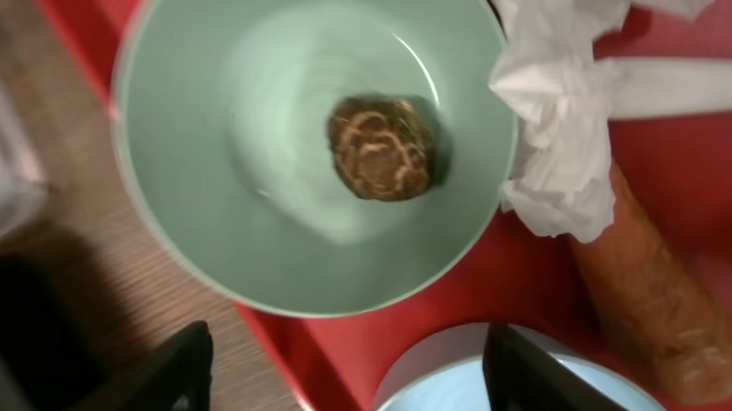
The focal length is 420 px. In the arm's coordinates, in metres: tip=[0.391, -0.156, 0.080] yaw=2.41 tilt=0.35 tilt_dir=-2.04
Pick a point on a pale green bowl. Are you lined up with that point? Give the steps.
Pale green bowl: at (271, 35)
Going straight down, the gripper lands at: (362, 276)
Gap right in the picture ≈ -0.039 m
Gap up in the picture ≈ 0.085 m
Picture right, in the arm's axes = (cos(yaw), sin(yaw)) = (cos(2.41), sin(2.41)) = (-0.744, 0.668)
Picture up, in the arm's axes = (-sin(yaw), cos(yaw)) = (-0.668, -0.744)
Move = gap right * picture right + gap up * picture up = -0.039 * (-0.744, 0.668) + 0.085 * (-0.668, -0.744) = (-0.028, -0.089) m
Target = tip + move = (0.391, -0.156) + (-0.028, -0.089) = (0.363, -0.245) m
Length of the move = sqrt((-0.028)^2 + (-0.089)^2) = 0.093 m
Lined up (within 0.02 m)? 0.093 >= 0.02, so no
